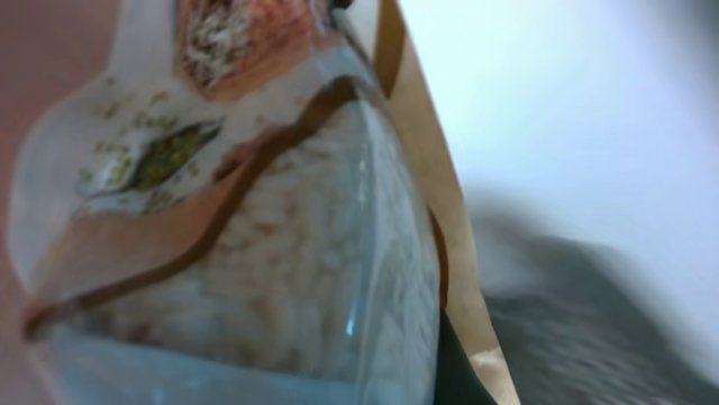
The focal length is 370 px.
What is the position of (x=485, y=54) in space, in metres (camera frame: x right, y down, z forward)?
(0.108, -0.130, 0.318)

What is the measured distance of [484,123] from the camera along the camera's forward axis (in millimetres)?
362

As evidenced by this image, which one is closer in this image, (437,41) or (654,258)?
(437,41)

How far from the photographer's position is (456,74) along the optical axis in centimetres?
34.2

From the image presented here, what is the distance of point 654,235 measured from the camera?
358 millimetres

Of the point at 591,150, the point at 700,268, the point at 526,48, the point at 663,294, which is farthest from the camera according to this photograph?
the point at 663,294

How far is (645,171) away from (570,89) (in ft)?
0.33

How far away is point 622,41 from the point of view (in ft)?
0.90

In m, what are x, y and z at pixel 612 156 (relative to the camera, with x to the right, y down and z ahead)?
(0.224, -0.041, 0.323)

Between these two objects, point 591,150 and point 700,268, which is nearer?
point 591,150

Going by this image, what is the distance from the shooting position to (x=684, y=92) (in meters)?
0.27

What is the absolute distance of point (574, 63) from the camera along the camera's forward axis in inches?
11.55

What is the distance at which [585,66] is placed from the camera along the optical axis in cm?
29.0

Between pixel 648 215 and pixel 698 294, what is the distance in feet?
0.40

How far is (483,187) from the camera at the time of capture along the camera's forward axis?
42.2 cm

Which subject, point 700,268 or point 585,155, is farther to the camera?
point 700,268

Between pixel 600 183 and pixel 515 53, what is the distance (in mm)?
152

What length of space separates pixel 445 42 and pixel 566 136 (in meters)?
0.14

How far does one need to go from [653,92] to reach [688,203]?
4.46 inches

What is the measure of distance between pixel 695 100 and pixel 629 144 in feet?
0.17

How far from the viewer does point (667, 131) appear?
28.9cm

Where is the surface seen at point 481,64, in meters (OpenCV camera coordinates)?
(0.107, -0.124, 0.325)

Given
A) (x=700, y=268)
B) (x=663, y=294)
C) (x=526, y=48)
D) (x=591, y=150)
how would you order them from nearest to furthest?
(x=526, y=48), (x=591, y=150), (x=700, y=268), (x=663, y=294)
